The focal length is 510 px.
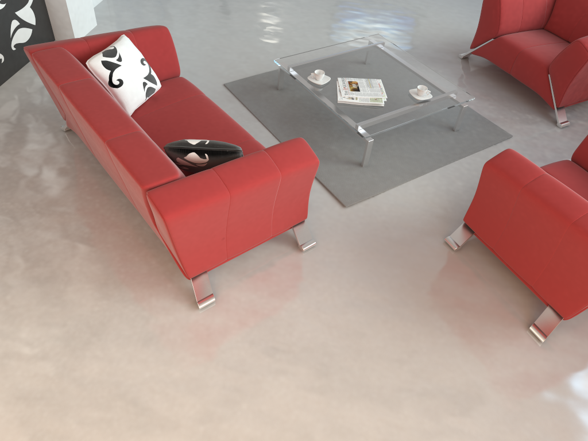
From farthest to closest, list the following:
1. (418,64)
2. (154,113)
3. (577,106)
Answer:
(577,106) → (418,64) → (154,113)

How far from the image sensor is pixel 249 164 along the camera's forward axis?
2.50 metres

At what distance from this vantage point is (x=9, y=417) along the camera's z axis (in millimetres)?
2247

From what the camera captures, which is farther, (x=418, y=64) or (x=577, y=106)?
(x=577, y=106)

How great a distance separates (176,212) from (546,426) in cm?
200

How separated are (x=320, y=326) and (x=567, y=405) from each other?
1268mm

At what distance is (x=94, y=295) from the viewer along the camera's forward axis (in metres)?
2.73

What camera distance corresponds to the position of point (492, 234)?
9.76 feet

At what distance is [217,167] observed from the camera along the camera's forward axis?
245 cm

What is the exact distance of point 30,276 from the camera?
2.78 meters

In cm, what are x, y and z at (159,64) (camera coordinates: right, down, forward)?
(-92, -107, 349)

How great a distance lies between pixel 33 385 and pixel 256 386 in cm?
103

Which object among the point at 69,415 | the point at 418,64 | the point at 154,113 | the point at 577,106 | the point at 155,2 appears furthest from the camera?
the point at 155,2

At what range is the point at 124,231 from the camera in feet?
10.0

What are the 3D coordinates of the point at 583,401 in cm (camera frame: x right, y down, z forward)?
(143, 89, 252)

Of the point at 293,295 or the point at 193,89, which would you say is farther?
the point at 193,89

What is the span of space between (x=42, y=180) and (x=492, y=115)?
11.5ft

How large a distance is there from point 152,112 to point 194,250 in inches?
46.9

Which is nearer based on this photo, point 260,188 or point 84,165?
point 260,188

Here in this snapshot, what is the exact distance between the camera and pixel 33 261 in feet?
9.35

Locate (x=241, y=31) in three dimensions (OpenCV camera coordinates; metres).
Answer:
(-0.51, -1.85, 4.99)

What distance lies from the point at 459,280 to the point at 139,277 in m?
1.84

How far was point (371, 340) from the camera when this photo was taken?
2.66 m
